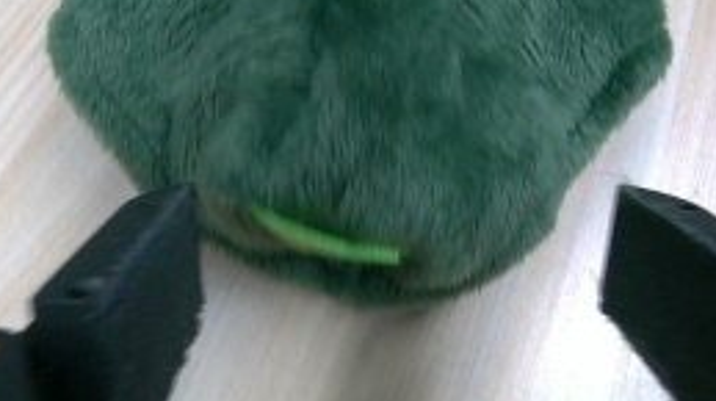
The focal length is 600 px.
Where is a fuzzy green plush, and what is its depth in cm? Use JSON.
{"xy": [360, 48], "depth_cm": 12.2}
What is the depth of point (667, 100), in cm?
19.2
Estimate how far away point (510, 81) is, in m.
0.125
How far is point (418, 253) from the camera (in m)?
0.126
